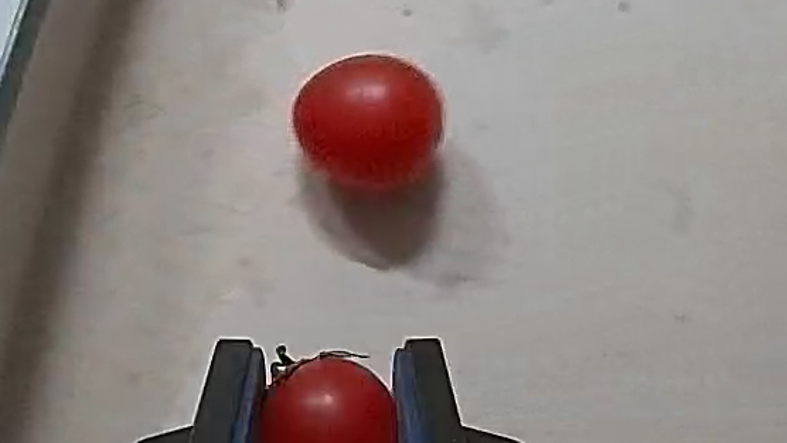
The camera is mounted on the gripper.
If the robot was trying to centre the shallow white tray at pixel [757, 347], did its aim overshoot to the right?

No

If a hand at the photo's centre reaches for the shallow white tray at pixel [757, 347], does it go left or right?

Right

